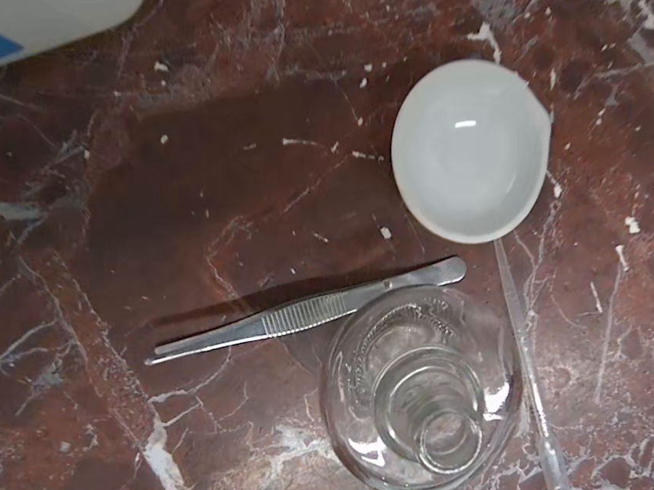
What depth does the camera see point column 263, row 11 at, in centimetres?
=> 23.1
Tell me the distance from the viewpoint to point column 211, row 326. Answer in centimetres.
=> 23.6
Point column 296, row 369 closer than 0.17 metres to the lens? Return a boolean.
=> False
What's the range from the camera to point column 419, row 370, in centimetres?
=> 17.4
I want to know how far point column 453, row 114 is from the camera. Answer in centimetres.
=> 21.4
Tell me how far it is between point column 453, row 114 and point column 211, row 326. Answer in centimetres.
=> 13.2
